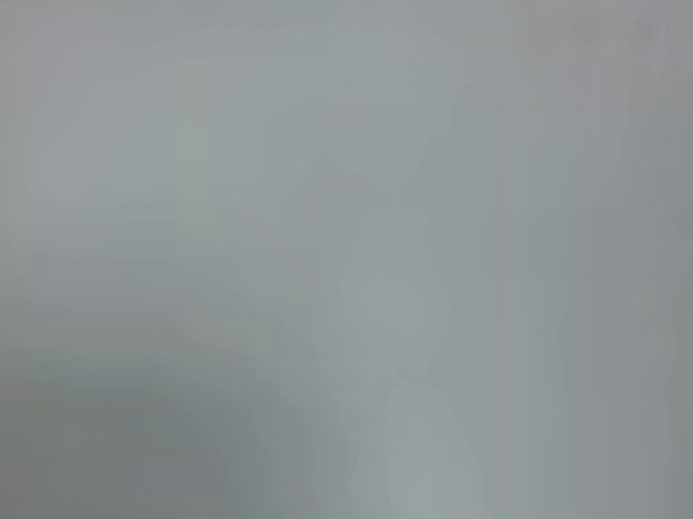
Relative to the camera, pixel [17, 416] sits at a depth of 33.6 centimetres.
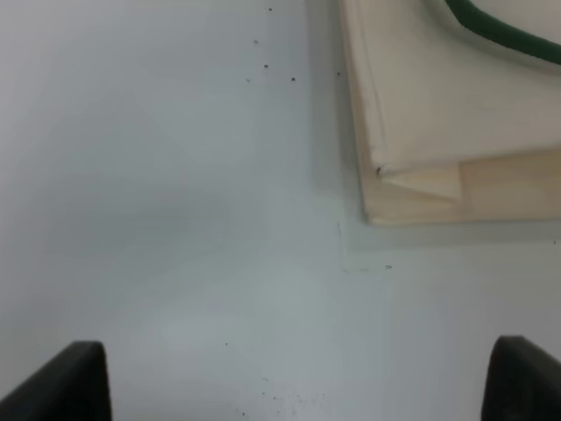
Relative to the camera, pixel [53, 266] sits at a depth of 40.3 centimetres.
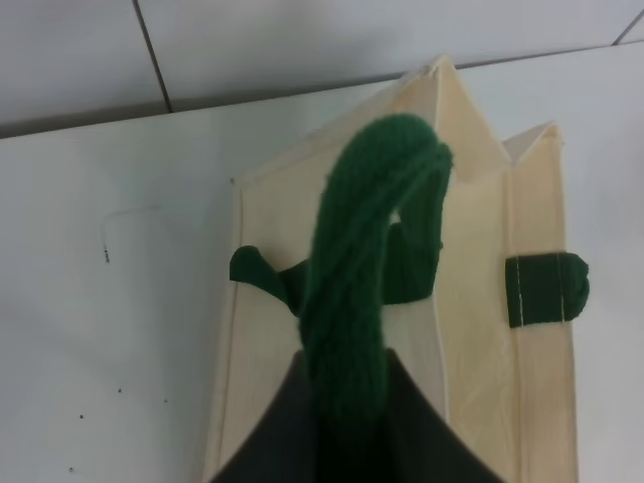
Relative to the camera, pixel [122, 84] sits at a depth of 46.8 centimetres.
